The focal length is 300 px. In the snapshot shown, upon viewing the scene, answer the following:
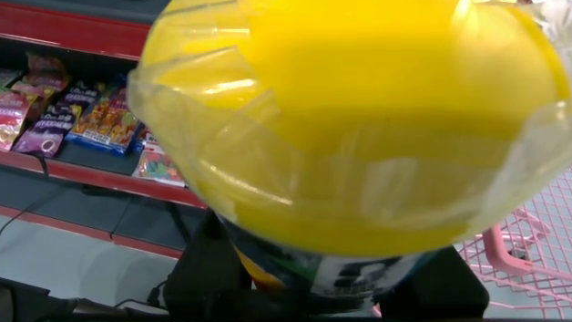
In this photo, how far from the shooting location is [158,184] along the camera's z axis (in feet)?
2.278

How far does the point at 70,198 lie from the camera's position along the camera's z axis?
109.5cm

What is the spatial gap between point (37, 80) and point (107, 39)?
2.299 feet

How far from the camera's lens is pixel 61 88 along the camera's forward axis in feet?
2.733

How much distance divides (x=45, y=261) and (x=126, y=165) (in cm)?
68.2

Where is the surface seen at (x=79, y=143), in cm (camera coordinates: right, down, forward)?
(-50.5, -4.2, 73.6)

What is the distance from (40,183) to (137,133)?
67.4 centimetres

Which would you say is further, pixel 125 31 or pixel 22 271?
pixel 22 271

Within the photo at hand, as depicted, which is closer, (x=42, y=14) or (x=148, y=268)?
(x=42, y=14)

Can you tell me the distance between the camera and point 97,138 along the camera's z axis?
721 millimetres

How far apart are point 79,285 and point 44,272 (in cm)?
14.4

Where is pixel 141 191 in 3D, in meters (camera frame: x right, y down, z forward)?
(-0.340, 0.071, 0.711)

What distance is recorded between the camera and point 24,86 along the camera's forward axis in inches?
32.10

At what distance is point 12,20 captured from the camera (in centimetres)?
36.0

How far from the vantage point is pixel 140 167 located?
0.705 metres

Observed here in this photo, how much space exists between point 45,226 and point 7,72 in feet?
1.851

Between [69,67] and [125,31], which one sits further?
[69,67]

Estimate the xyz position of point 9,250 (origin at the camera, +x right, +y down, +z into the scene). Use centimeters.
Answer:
(-99.3, 32.1, 108.4)

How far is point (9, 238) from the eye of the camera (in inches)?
43.40

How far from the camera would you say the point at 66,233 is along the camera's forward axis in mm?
1110

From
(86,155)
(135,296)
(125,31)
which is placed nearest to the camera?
(125,31)

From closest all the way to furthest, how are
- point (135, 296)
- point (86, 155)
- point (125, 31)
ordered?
point (125, 31) → point (86, 155) → point (135, 296)

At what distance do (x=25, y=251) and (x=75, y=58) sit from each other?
2.430 feet
